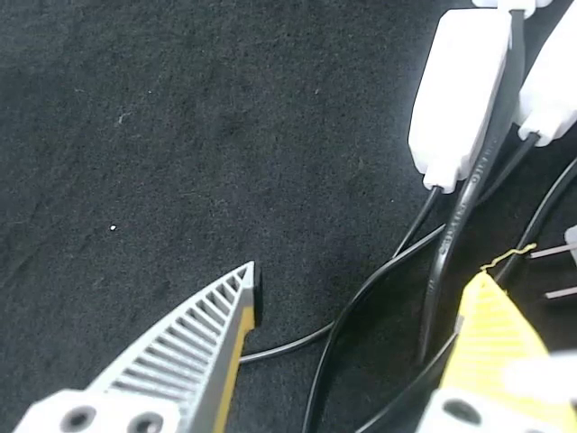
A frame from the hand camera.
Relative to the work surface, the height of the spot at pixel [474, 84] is 3 centimetres.
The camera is 15 centimetres above the work surface.
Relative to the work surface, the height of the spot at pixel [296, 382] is 0 centimetres.
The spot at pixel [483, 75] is 3 centimetres above the work surface.
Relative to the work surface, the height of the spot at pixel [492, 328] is 4 centimetres.
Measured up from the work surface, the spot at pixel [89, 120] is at 0 centimetres.
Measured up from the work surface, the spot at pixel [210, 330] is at 6 centimetres.
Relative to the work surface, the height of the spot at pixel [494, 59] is 3 centimetres.
